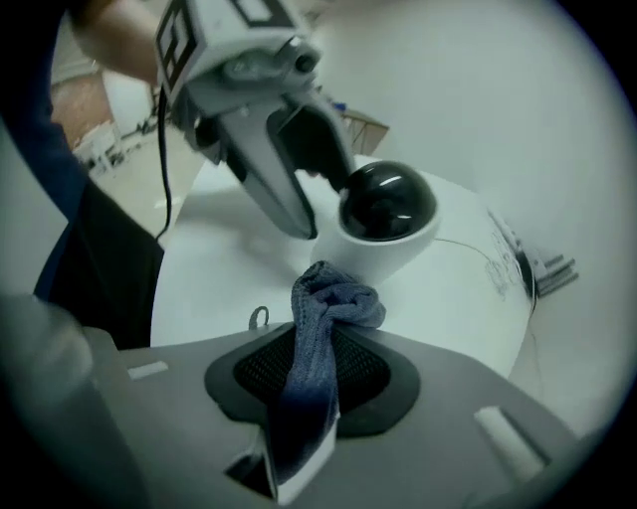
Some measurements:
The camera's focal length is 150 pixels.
**Question:** Is the point at (234, 228) or the bunched blue cloth at (317, 348) the nearer one? Reply in plain English.
**Answer:** It looks like the bunched blue cloth at (317, 348) is nearer.

**Question:** Is the point at (248, 309) or the point at (299, 370) the nearer one? Reply in plain English.
**Answer:** It looks like the point at (299, 370) is nearer.

**Question:** Is the point at (186, 212) or the point at (257, 183) the nearer one? Reply in plain English.
**Answer:** It looks like the point at (257, 183) is nearer.

**Question:** How far from the camera would you say the point at (270, 168) is? Use centimeters. Reply in plain English.
**Answer:** 7.3 centimetres from the camera.

**Question:** What's the straight distance from the point at (257, 183) over to the bunched blue cloth at (317, 348)? Use centimeters. Reply in plain English.
**Answer:** Just about 11.1 centimetres.

**Question:** Let me know the depth of the point at (273, 120). Use centimeters. Reply in plain English.
**Answer:** 7.2 centimetres, roughly.

**Question:** Give me the direct distance from the point at (248, 309) to the point at (270, 168). Use centimeters. Reply in plain English.
**Answer:** It's about 10.9 centimetres.

**Question:** how far is the point at (186, 212) from the point at (234, 228) in real life
Use centimeters. Reply in plain English.
**Answer:** approx 7.7 centimetres

